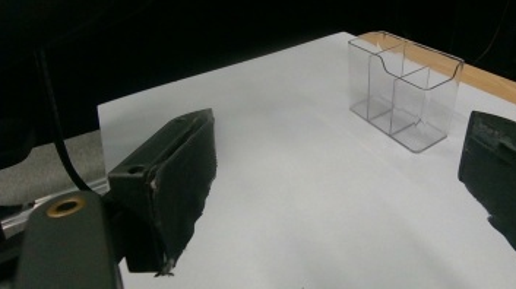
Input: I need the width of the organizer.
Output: 132 millimeters
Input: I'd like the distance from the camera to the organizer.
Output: 351 millimeters
